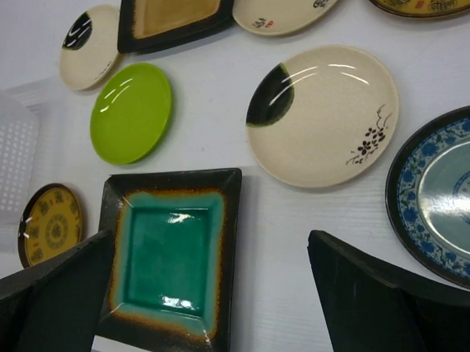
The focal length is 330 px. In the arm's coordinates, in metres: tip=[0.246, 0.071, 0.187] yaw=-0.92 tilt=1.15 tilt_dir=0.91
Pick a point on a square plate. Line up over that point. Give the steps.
Square plate: at (162, 17)
Spot straight below the gripper: (313, 254)
Gap right in the image ≈ -0.190 m
Gap up in the image ≈ 0.350 m
Image right, in the arm's axes = (cos(yaw), sin(yaw)) = (cos(-0.92), sin(-0.92)) = (0.606, -0.796)
Image up, in the arm's axes = (-sin(yaw), cos(yaw)) = (0.796, 0.606)
Move = gap right * image right + gap up * image up = -0.190 * (0.606, -0.796) + 0.350 * (0.796, 0.606) = (0.163, 0.363) m
Goal = tip + move = (0.246, 0.071) + (0.163, 0.363) = (0.409, 0.434) m
Length of the move = sqrt(0.163^2 + 0.363^2) = 0.398 m
Lined up to begin with (within 0.02 m)? 0.398 >= 0.02, so no
